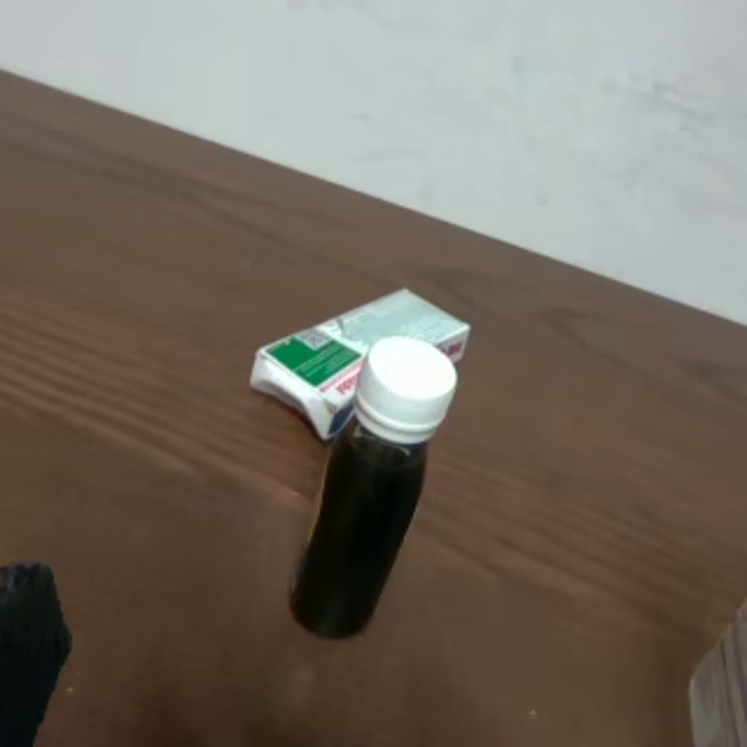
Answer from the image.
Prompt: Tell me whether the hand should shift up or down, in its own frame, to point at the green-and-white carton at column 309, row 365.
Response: down

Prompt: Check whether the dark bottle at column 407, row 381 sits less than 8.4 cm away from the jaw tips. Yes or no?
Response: no

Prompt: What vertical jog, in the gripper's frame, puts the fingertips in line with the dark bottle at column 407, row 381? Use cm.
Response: down by 4.4

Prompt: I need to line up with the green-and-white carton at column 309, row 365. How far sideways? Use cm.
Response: left by 4.5

